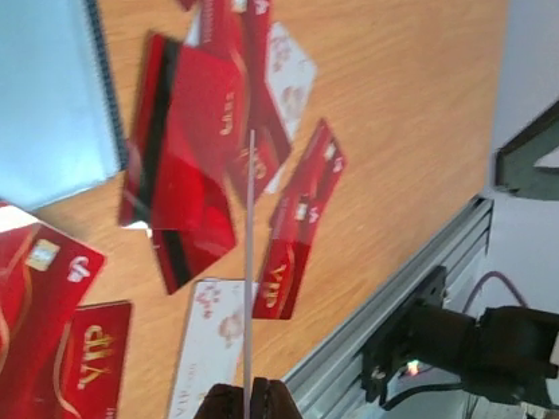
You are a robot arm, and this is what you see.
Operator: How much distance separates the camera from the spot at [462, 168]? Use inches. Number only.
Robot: 25.7
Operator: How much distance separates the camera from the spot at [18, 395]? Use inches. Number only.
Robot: 7.8
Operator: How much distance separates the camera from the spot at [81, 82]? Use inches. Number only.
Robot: 7.3
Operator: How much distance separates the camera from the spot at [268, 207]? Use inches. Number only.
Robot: 12.7
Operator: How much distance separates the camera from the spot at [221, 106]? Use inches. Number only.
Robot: 10.5
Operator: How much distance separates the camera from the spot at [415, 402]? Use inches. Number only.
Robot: 26.5
